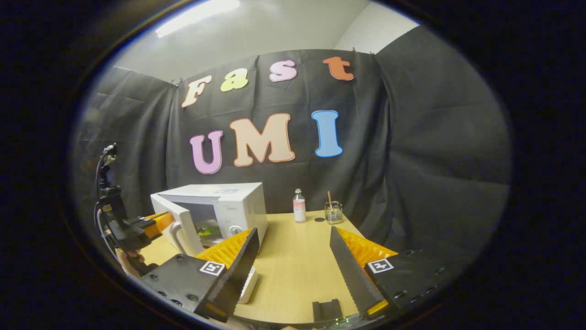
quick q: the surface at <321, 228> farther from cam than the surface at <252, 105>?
No
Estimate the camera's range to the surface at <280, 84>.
It's roughly 78.8 cm from the lens.
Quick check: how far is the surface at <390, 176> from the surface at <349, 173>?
Roughly 28.0 cm in a straight line.
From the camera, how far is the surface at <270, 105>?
About 79.3 cm from the camera.
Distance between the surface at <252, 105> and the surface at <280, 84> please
Around 23.7 cm.
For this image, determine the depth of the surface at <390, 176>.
It's about 76.5 cm away.
